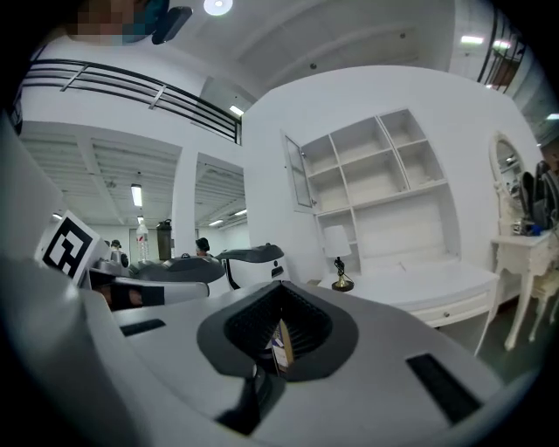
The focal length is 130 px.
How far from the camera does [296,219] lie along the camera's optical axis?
1.45 m

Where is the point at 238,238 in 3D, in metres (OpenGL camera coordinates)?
(-1.791, -0.810, -5.323)

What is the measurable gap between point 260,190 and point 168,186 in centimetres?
221.2

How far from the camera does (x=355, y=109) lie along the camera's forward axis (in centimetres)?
106.9

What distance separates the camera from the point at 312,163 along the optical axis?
1319mm

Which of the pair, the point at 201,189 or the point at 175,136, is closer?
the point at 175,136

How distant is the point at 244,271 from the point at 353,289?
790 millimetres

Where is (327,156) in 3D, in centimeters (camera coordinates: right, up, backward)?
(48.0, 64.2, -124.0)

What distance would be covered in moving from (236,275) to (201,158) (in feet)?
5.88

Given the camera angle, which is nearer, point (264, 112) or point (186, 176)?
point (186, 176)

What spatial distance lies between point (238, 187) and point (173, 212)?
207.6 cm

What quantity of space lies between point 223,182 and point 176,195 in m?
1.72

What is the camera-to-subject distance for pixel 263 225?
5.760ft

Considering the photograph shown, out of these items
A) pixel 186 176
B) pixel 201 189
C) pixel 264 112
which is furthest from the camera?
pixel 201 189

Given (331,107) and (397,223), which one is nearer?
(397,223)

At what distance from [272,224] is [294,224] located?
0.32 meters

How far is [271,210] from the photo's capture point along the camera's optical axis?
5.533 feet

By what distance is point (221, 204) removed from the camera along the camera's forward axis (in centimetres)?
421.4

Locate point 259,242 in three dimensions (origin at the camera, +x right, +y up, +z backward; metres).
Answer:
(-0.290, -0.314, -1.780)

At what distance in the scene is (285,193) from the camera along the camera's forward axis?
156.7cm

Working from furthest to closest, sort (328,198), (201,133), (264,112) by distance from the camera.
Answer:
(264,112)
(201,133)
(328,198)

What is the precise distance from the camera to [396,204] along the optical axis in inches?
34.47

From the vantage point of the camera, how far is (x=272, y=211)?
5.471ft
